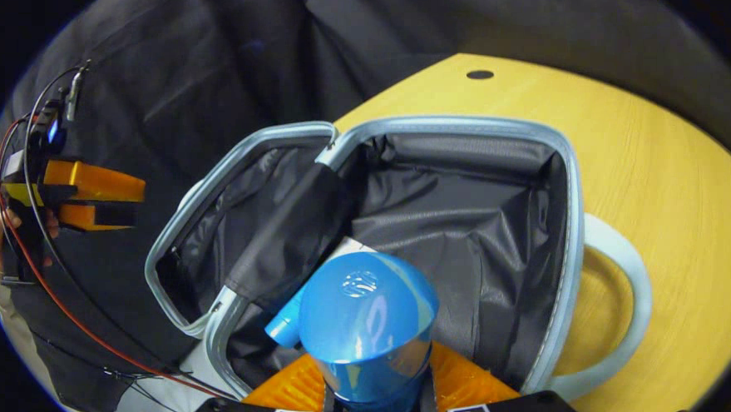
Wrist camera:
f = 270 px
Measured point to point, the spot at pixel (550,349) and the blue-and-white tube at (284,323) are 18.9 cm apart.
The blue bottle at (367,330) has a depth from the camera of 6.1 cm.
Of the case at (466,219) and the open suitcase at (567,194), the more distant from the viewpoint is the case.
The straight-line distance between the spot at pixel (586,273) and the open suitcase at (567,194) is 9.8 cm.
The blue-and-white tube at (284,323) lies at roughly 19.0 cm from the camera.
